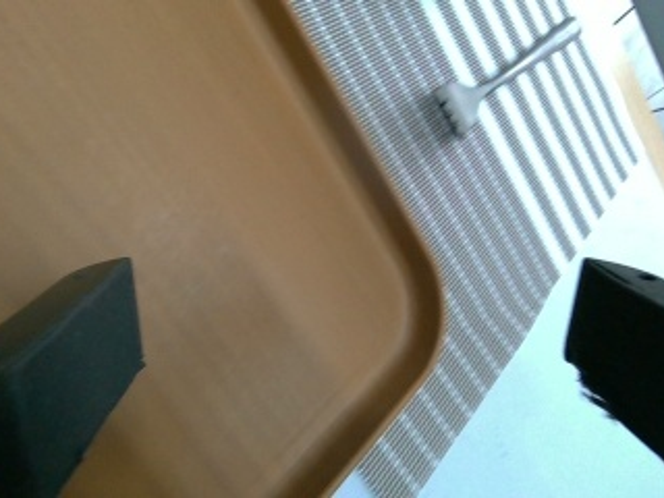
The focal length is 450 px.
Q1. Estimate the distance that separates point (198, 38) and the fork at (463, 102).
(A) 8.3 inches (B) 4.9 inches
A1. B

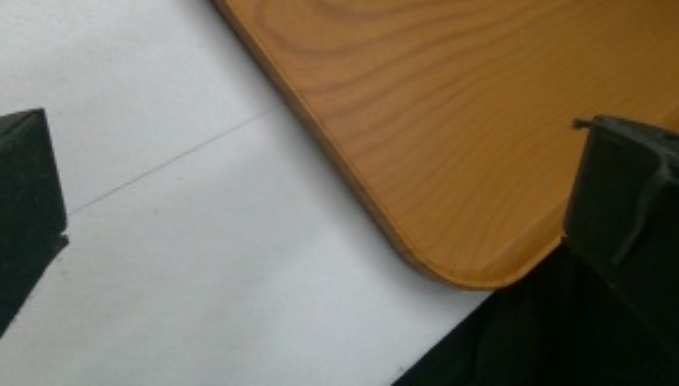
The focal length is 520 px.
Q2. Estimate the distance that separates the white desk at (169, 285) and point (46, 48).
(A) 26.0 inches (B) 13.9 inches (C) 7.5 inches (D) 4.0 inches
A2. D

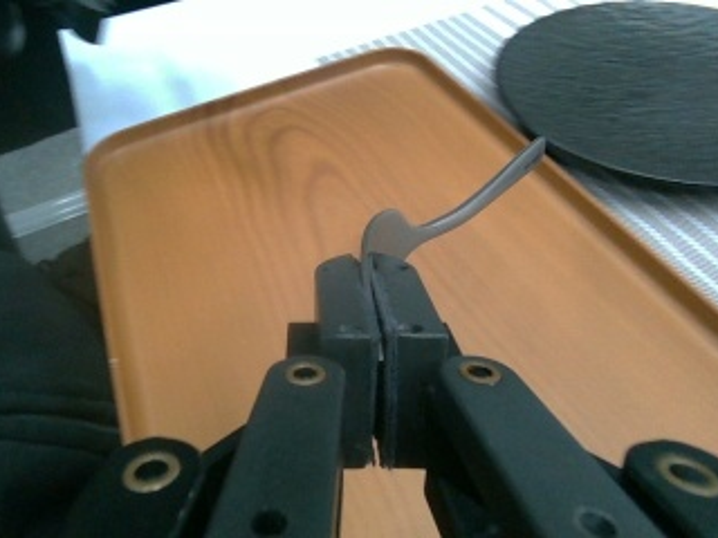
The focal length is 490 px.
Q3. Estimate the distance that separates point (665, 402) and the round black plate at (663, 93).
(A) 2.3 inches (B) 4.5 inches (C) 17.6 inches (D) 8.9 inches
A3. D

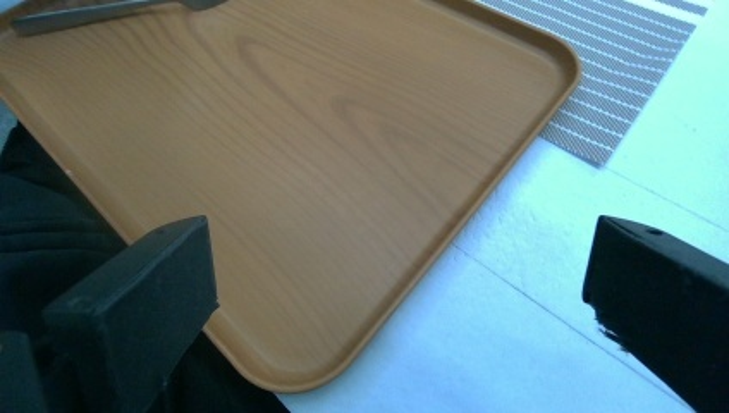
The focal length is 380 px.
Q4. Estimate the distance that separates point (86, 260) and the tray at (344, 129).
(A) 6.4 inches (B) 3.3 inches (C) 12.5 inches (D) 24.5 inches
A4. A

